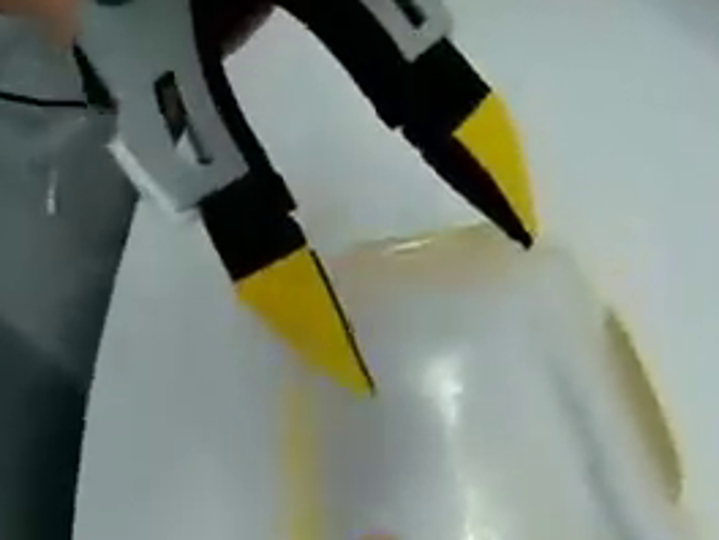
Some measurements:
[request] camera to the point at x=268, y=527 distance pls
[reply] The depth is 230 mm.
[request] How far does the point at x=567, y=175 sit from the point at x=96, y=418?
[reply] I get 311 mm.
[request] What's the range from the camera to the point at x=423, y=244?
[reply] About 318 mm from the camera.
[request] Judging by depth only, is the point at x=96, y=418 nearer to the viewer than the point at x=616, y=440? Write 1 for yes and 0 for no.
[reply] 0
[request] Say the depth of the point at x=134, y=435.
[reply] The point at x=134, y=435 sits about 274 mm away.
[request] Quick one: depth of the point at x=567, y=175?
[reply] Depth: 337 mm.
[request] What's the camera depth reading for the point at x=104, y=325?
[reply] Depth: 331 mm.
